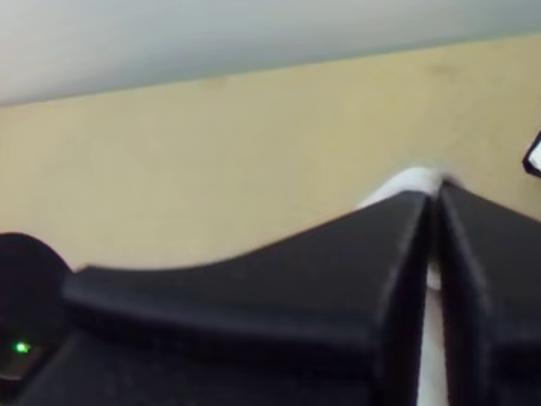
camera-to-point (98, 176) distance: 69 centimeters
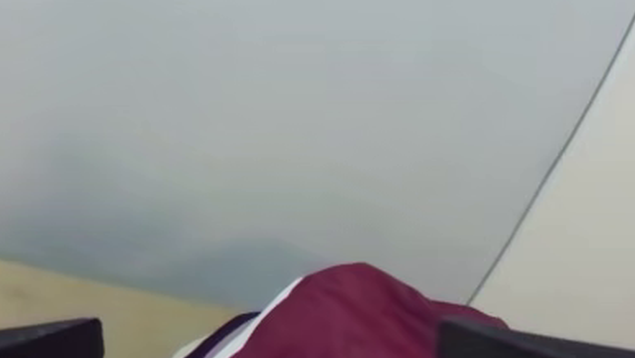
camera-to-point (150, 43) distance: 48 centimeters
